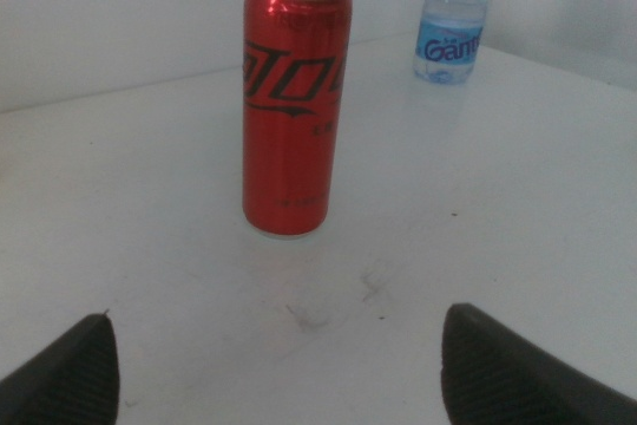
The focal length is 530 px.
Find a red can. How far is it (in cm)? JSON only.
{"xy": [295, 28], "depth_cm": 25.9}
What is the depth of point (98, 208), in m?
0.369
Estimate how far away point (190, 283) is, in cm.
30.5
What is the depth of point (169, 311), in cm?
28.7
